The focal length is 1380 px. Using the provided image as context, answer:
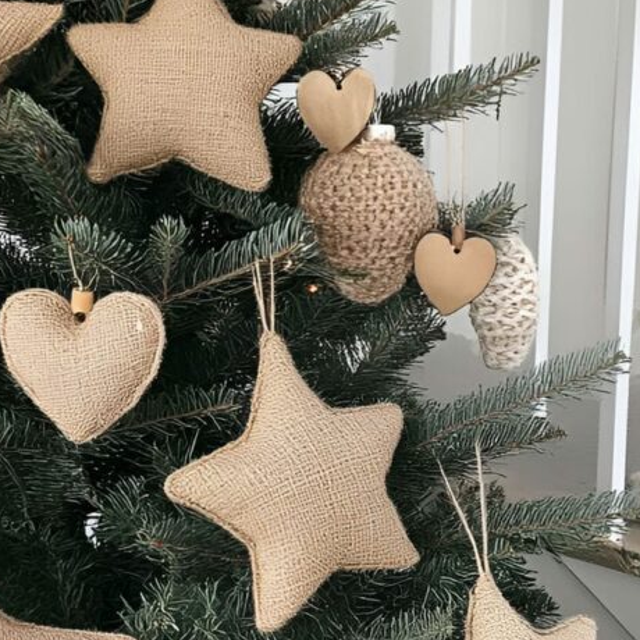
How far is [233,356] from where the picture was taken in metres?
0.86

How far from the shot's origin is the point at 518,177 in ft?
7.16

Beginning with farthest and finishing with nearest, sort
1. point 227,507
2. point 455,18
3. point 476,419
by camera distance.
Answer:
point 455,18 → point 476,419 → point 227,507

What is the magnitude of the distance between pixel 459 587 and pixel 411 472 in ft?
0.26

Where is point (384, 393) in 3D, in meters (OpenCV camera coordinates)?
(0.04, 0.05, 0.93)

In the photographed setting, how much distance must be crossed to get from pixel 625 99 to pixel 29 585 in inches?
59.9

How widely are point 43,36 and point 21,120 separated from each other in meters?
0.09

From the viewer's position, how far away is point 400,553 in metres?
0.77

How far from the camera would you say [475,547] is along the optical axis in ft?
2.62

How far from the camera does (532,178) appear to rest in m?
2.15

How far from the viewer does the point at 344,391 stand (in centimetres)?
90

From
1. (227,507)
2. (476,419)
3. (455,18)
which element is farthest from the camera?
(455,18)

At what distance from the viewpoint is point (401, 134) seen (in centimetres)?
94

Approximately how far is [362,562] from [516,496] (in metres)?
0.94

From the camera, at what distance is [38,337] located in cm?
71

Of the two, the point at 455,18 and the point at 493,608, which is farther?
the point at 455,18

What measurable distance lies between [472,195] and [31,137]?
1345 mm

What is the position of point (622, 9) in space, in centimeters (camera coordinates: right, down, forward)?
(46, -47, 214)

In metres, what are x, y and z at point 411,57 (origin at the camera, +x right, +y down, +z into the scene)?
(0.13, -0.36, 1.93)

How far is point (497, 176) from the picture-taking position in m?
2.13

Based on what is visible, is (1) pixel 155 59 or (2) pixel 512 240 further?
(2) pixel 512 240

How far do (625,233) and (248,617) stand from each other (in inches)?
35.8

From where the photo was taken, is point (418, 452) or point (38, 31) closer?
point (38, 31)
